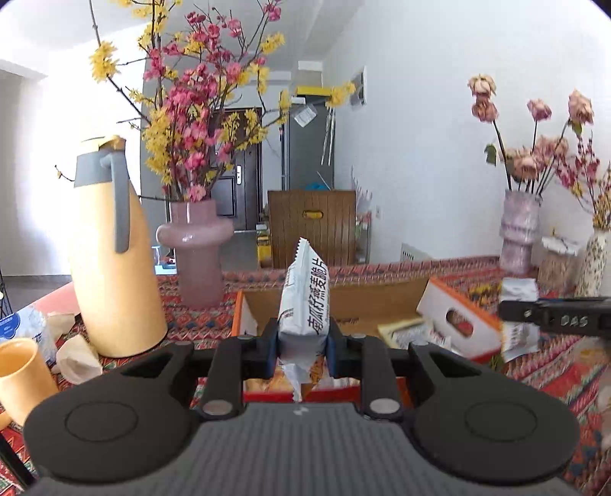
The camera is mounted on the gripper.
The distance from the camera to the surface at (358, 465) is 0.04 meters.
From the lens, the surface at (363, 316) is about 0.47 meters away.
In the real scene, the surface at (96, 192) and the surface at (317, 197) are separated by 1.05 meters, point to point.
